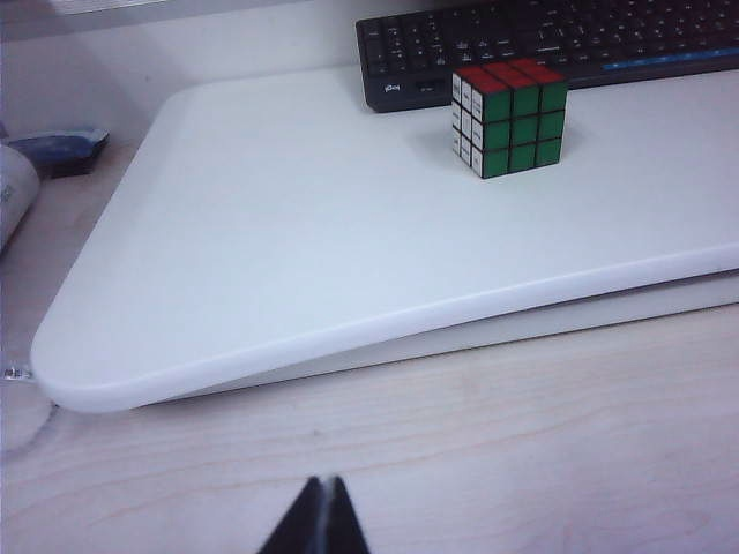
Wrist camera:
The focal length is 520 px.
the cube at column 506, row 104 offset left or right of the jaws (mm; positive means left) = -86
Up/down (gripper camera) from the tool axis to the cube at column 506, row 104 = up
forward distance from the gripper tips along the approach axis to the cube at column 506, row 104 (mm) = 278
